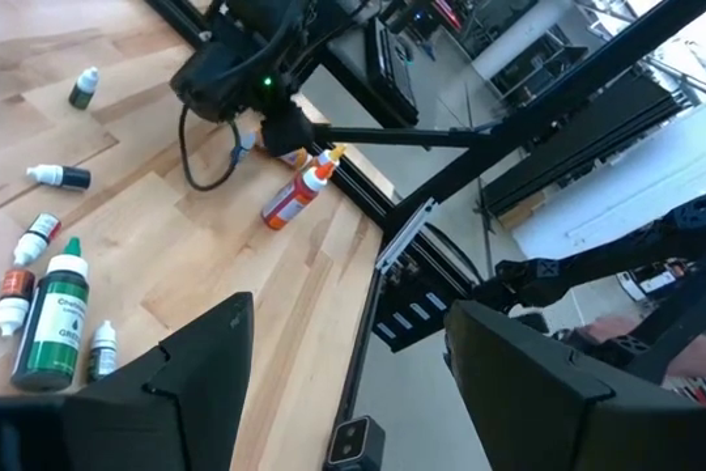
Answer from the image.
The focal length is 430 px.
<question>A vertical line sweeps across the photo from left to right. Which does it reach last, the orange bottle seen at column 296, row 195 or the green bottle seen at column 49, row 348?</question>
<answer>the orange bottle</answer>
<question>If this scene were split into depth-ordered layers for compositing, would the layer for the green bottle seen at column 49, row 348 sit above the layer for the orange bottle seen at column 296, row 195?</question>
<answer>yes</answer>
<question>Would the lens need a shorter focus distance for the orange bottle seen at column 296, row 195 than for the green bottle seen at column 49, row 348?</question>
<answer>no</answer>
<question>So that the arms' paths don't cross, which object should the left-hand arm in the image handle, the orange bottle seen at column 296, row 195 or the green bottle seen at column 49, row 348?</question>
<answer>the green bottle</answer>
